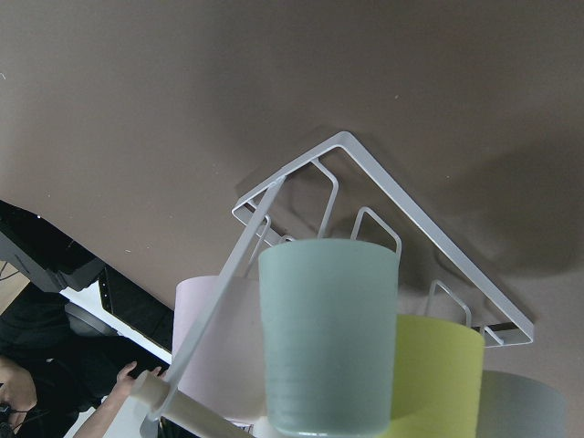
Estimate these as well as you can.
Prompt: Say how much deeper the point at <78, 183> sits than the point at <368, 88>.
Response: Roughly 19.8 cm.

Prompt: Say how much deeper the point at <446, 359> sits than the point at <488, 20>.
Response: Roughly 2.9 cm.

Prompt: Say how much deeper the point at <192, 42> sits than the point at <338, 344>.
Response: Roughly 7.4 cm.

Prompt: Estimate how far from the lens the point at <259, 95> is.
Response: Roughly 26.5 cm.

